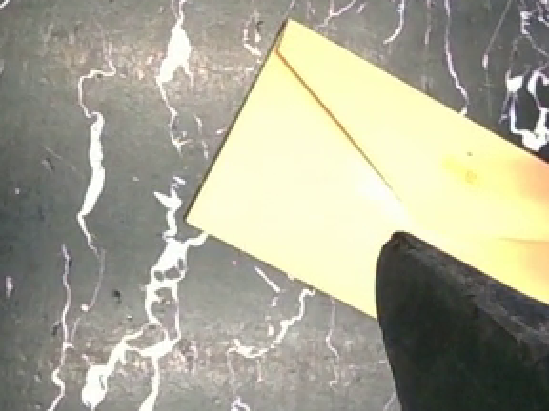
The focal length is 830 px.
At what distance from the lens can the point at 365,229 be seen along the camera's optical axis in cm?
41.9

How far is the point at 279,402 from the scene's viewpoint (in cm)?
41.8

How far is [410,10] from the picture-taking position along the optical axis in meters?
0.418

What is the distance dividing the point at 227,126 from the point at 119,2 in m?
0.078

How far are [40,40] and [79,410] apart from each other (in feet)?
0.577

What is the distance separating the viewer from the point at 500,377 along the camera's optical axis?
105 mm

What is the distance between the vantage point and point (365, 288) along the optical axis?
422 millimetres

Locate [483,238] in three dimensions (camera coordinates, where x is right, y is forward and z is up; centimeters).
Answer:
(10.2, 43.8, -1.6)

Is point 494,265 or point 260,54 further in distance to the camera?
point 494,265

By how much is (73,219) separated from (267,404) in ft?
0.435

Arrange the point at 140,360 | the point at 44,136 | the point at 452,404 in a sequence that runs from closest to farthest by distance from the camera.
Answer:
1. the point at 452,404
2. the point at 44,136
3. the point at 140,360

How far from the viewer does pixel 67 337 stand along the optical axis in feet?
1.263

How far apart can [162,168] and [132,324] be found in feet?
0.250

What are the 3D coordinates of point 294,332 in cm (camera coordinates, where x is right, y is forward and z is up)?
(0.8, 41.7, -6.2)

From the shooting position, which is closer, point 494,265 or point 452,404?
point 452,404

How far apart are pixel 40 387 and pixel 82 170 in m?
0.105

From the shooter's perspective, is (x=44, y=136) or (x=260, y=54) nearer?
(x=44, y=136)

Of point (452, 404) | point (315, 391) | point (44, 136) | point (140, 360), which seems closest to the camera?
point (452, 404)

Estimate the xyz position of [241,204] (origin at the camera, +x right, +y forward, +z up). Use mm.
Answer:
(-17, 400, 1)

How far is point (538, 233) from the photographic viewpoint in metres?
0.446

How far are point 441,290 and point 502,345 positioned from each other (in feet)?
0.065

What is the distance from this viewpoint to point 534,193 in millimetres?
444

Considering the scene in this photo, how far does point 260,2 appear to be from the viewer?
0.395 m
